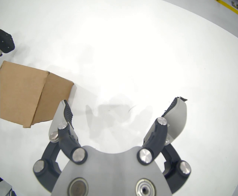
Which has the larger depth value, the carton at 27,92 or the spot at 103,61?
spot at 103,61
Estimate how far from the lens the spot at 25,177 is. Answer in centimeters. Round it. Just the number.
19
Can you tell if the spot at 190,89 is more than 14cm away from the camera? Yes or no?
Yes
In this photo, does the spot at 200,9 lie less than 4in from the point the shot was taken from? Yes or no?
No
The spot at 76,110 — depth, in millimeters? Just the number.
195
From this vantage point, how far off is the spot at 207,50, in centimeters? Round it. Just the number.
20
